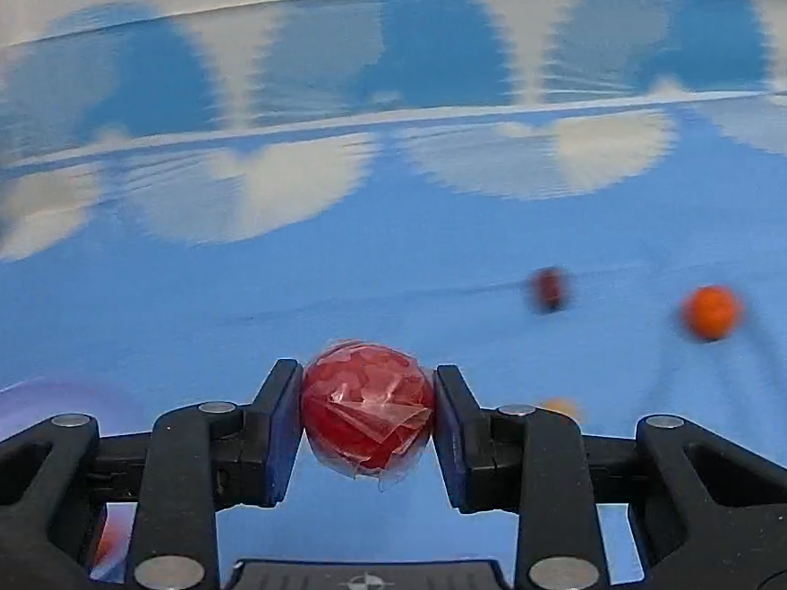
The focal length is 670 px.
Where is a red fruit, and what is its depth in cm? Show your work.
Location: (366, 399)
Endpoints: (367, 343), (367, 474)
Size in pixels = 474 - 343 = 131 px
True size ≈ 2.7 cm
Distance from the camera = focal length * true size / size in pixels = 670 * 2.7 / 131 = 13.8 cm
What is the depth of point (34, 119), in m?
0.688
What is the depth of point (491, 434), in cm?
10.4
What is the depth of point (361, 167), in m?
0.652
